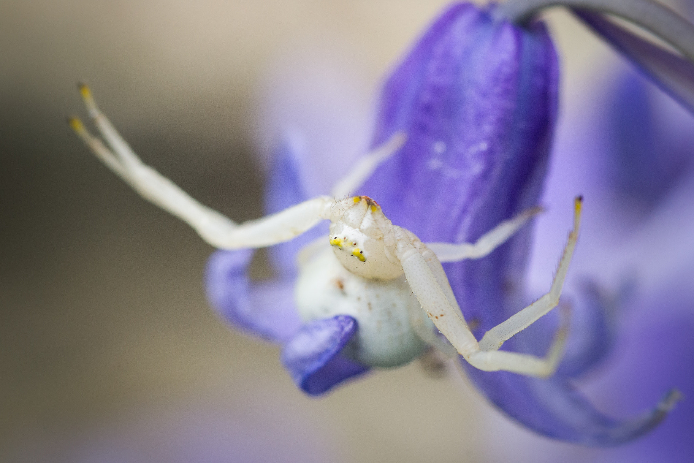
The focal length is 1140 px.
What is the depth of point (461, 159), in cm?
4.4
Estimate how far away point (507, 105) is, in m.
0.043
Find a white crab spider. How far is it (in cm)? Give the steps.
Pixel: (360, 262)
Endpoints: (68, 119), (561, 348)
Span in pixels = √((561 - 68)² + (348 - 119)²) = 544 px
True span ≈ 1.9 cm
Distance = focal length · true span / span in pixels = 1140 · 1.9 / 544 = 4.0 cm
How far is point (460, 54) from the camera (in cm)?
4.4
